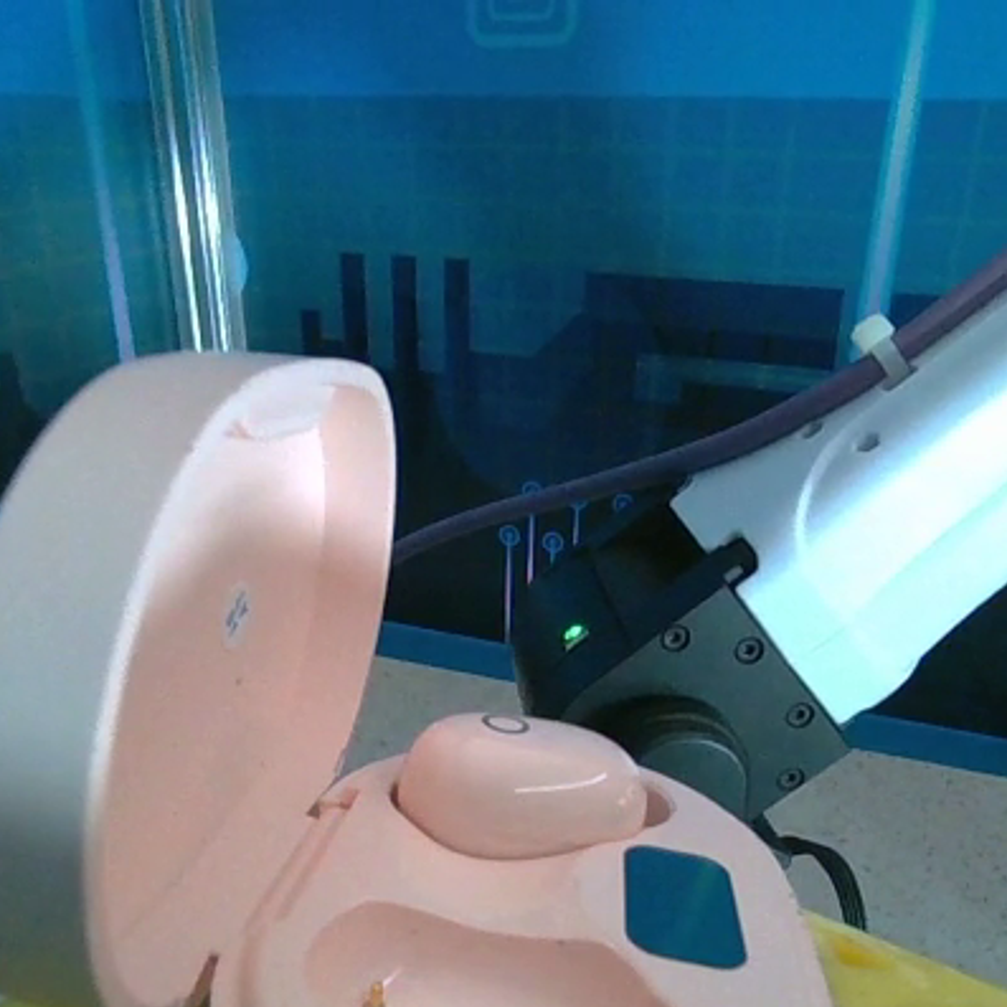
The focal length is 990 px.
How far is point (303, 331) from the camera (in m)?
0.780
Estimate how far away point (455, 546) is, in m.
0.811
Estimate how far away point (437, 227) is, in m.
0.706
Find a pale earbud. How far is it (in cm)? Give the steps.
Position in the image: (495, 785)
Endpoints: (396, 787), (645, 787)
Apparent size = 645 − 396 = 249 px
Actual size ≈ 2.1 cm
Distance = focal length × actual size / apparent size = 990 × 2.1 / 249 = 8.3 cm
